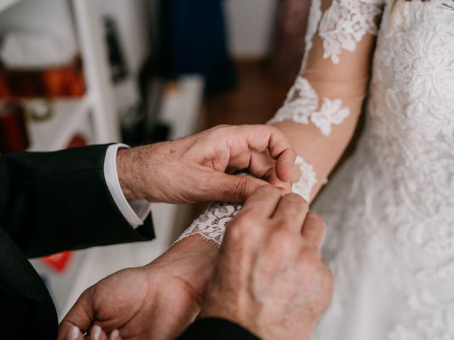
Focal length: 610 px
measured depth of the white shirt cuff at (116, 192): 532 mm.
